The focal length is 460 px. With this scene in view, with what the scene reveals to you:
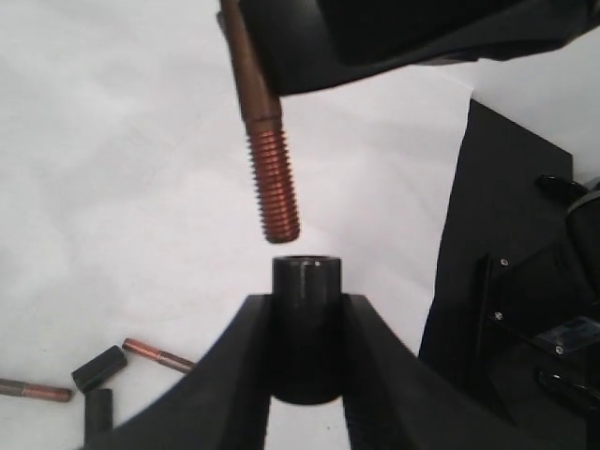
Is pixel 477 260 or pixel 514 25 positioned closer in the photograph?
pixel 514 25

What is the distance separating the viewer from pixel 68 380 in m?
0.321

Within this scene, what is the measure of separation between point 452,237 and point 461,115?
0.211m

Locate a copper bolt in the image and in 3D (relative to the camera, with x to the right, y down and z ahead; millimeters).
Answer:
(271,159), at (-7, -11, 110)

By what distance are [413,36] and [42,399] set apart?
1.083 feet

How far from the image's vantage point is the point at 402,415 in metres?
0.066

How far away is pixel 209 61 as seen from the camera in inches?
20.93

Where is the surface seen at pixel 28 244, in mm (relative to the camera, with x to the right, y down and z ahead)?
(-210, 30, 360)

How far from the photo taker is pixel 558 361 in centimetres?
46.0

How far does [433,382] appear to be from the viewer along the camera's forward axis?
0.252 feet

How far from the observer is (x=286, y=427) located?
35.1 cm

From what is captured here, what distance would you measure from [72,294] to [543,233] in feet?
1.688

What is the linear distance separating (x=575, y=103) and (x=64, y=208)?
2.070 feet

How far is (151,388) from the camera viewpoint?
335 mm

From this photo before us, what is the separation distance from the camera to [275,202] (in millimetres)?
111

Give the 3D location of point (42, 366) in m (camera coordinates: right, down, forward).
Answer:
(-0.177, 0.110, 0.320)

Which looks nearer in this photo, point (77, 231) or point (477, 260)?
point (77, 231)

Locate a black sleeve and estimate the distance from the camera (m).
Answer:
(307, 292), 0.108 m

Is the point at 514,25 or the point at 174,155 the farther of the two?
the point at 174,155
